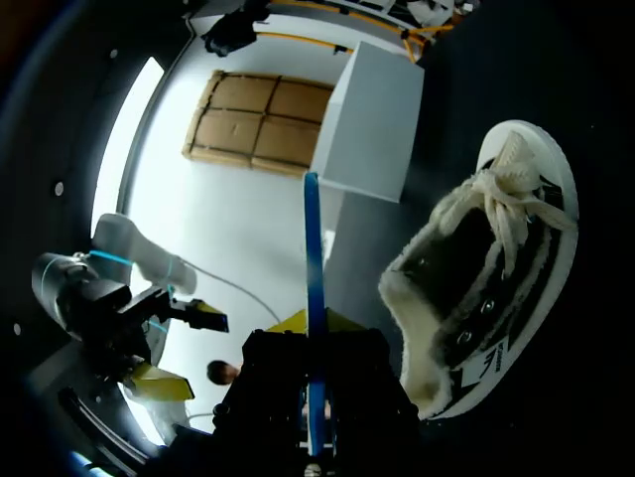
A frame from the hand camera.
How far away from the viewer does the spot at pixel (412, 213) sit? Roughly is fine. about 1ft
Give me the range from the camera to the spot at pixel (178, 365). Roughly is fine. about 5ft
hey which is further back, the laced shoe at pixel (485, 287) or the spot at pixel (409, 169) the spot at pixel (409, 169)
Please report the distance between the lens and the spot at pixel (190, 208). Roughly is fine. about 5ft
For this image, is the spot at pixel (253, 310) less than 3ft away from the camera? no
